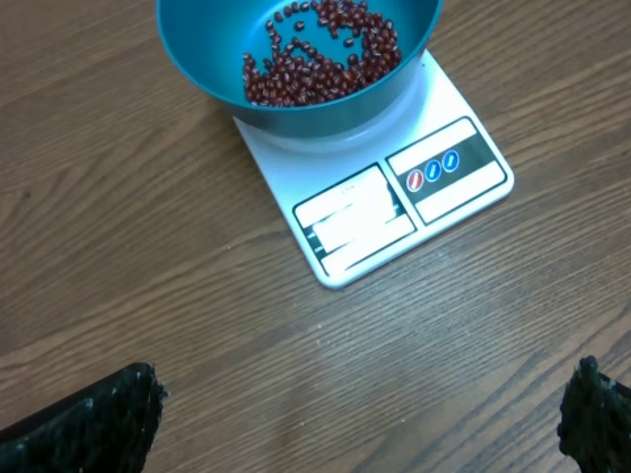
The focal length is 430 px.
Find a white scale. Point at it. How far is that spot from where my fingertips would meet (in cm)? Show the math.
Where the fingertips would meet: pixel (364, 388), depth ≈ 9.5 cm
White scale: pixel (376, 184), depth ≈ 29.3 cm
Forward = object depth - fingertip depth = 29.3 - 9.5 = 19.8 cm
Right of the fingertips ≈ 0.6 cm
Down from the fingertips ≈ -7.0 cm
Straight-line distance = √(forward² + right² + down²) = √(19.8² + 0.6² + (-7.0)²) = 21.0 cm
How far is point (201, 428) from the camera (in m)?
0.27
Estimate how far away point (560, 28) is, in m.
0.35
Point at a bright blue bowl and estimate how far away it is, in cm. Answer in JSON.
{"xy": [210, 28], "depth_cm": 28.5}
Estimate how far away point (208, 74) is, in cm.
27.4
